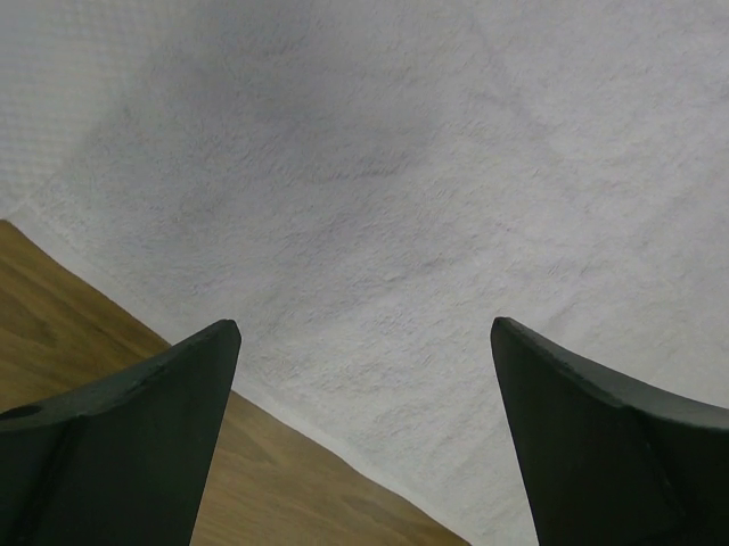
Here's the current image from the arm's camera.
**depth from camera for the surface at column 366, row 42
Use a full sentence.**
The surface at column 366, row 42 appears at a camera distance of 198 millimetres.

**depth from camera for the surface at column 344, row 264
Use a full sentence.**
The surface at column 344, row 264 appears at a camera distance of 221 millimetres.

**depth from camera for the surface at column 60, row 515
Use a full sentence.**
The surface at column 60, row 515 appears at a camera distance of 66 millimetres.

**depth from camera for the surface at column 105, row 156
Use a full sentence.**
The surface at column 105, row 156 appears at a camera distance of 183 millimetres.

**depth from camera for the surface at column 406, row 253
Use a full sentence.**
The surface at column 406, row 253 appears at a camera distance of 228 millimetres.

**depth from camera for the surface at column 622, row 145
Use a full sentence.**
The surface at column 622, row 145 appears at a camera distance of 244 millimetres.

